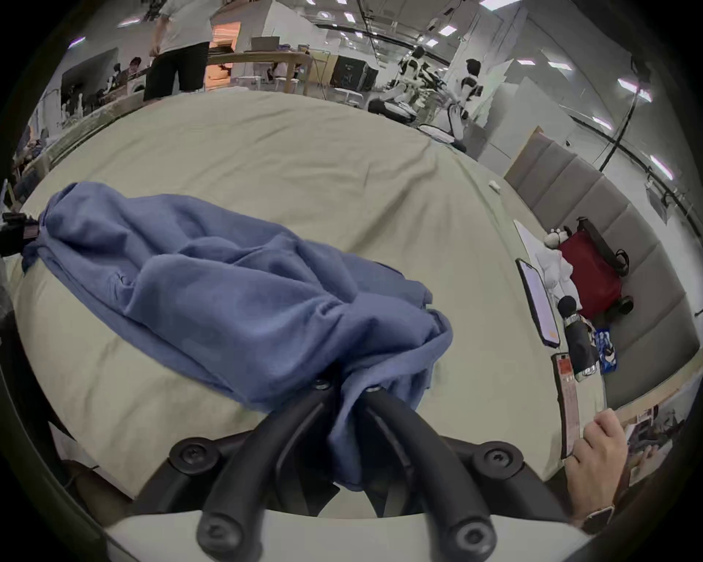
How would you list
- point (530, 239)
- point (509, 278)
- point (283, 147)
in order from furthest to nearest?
point (530, 239) > point (283, 147) > point (509, 278)

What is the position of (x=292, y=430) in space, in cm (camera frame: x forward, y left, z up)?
(5.8, 2.0, -5.1)

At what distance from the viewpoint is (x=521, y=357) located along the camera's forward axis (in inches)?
6.96

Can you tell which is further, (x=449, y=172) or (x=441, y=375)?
(x=449, y=172)

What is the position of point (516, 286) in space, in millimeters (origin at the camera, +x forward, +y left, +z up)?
(250, -247, -8)

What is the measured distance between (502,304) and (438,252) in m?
0.11

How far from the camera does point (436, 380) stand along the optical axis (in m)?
0.14

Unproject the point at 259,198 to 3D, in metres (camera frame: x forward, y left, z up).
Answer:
(0.197, 0.098, 0.089)

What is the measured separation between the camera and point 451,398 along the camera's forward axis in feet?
0.44

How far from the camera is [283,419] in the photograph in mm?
63

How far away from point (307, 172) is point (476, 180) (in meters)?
0.54

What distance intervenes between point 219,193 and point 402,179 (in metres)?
0.28

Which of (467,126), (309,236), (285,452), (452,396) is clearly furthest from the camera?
(467,126)

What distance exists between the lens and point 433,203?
11.85 inches

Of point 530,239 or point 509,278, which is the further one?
point 530,239

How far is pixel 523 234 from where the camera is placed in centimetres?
39.2

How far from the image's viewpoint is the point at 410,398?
4.69 inches

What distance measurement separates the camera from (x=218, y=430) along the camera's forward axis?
83 mm

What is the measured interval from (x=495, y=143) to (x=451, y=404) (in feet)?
10.60

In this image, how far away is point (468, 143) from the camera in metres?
2.55

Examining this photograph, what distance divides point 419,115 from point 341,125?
3.60 meters

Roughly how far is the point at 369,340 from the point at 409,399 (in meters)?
0.05

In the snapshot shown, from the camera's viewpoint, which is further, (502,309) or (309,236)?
(502,309)
